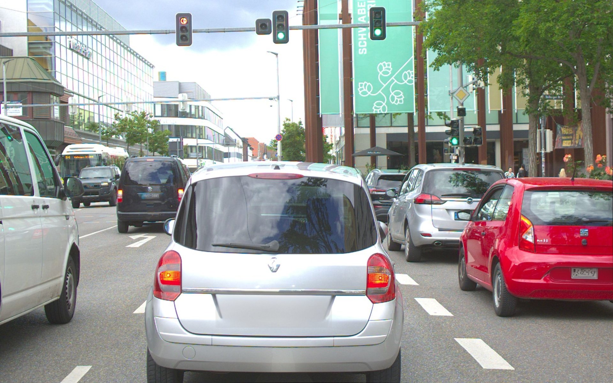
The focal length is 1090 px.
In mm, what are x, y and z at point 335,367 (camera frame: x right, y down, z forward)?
(186, 1083, 6636)

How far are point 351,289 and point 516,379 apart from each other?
6.85ft

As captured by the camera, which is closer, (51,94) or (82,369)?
(82,369)

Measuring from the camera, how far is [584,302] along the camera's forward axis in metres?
11.0

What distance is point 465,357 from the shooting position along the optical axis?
900cm

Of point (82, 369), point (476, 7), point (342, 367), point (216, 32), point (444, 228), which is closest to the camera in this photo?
point (342, 367)

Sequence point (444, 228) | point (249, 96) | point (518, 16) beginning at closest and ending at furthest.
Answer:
point (444, 228) < point (518, 16) < point (249, 96)

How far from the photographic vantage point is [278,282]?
682 cm

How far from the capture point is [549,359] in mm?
8986

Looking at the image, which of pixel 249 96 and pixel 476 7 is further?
pixel 249 96

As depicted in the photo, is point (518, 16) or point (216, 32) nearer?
point (518, 16)

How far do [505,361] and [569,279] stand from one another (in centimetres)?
222

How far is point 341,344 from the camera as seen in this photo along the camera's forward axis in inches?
262

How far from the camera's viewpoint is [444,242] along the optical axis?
17412 millimetres

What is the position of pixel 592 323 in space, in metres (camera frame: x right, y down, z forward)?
(2.95, 1.38, 11.20)

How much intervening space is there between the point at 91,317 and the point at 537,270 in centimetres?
454

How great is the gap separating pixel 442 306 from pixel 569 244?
191 cm

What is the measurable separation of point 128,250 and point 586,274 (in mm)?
10733

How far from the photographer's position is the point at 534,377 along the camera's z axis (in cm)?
815

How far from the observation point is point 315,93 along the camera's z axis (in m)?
78.5

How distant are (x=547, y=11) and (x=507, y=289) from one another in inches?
476

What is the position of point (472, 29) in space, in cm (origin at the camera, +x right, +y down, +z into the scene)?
(400, -375, 2607)

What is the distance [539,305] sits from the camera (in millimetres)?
11648
